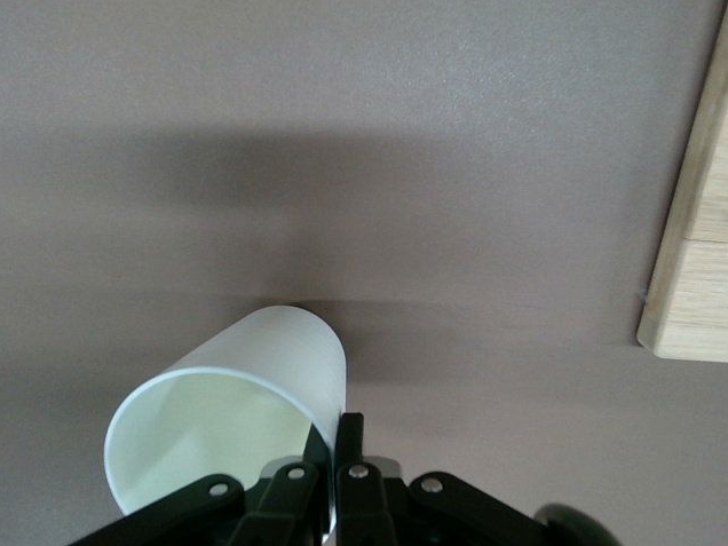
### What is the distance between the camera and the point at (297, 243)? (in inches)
7.8 inches

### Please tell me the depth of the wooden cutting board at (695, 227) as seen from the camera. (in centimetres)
17.9 centimetres

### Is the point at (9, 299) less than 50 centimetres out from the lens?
yes

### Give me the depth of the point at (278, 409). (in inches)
7.9 inches

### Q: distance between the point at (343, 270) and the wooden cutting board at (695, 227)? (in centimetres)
14.8 centimetres

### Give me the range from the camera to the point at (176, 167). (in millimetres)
189 millimetres

